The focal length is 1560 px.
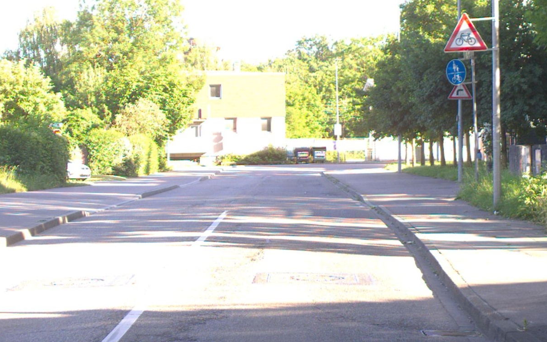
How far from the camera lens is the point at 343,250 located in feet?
74.0

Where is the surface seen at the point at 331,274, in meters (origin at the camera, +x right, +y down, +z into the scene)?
(0.69, 1.21, 18.43)

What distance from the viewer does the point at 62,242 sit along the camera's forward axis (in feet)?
85.7

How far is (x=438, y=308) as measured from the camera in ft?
49.7

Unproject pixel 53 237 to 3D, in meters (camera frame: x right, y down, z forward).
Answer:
(-3.87, 1.16, 27.55)

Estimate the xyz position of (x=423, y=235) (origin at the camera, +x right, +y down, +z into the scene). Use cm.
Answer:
(247, 105, 2564)

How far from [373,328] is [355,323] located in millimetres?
238

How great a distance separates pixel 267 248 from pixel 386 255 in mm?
2029

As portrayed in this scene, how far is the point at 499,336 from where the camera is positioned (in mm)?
12902

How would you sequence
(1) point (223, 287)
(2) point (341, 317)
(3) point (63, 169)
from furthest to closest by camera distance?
(3) point (63, 169)
(1) point (223, 287)
(2) point (341, 317)

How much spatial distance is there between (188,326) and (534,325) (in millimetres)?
2972

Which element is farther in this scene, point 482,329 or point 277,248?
point 277,248

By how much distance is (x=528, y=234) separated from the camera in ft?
78.9

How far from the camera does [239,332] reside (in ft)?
43.1

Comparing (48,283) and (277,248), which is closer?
(48,283)

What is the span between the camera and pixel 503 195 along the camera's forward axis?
32.9 metres

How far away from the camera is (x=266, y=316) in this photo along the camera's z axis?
14286mm

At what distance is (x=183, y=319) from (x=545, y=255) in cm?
714

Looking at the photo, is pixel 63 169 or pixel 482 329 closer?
pixel 482 329

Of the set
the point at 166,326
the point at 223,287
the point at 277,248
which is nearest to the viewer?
the point at 166,326

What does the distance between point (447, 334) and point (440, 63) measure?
4195 centimetres

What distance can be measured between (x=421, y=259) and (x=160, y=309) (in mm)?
7107

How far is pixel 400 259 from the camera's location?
2121 cm
